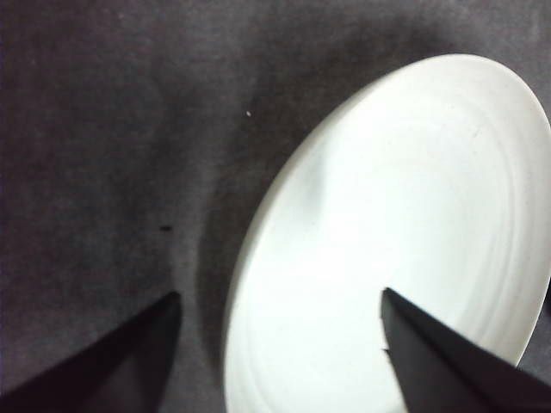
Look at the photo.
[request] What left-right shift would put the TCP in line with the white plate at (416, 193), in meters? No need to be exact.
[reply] Best guess: 0.06 m right.
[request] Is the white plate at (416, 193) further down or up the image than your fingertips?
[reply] In the image, the white plate at (416, 193) appears further up.
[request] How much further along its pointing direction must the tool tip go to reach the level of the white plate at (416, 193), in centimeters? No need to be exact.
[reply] About 7 cm.
